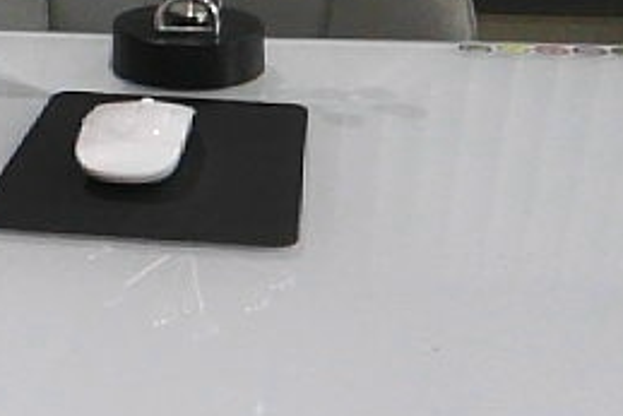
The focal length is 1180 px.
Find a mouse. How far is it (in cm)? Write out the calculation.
Location: (133, 138)
Endpoints: (76, 137), (187, 147)
Size in pixels = √((187 − 76)² + (147 − 137)²) = 111 px
Actual size ≈ 6.0 cm
Distance = focal length × actual size / size in pixels = 1180 × 6.0 / 111 = 63.8 cm
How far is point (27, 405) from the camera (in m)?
0.452
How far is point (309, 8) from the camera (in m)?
1.027
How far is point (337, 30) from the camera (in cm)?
101.5
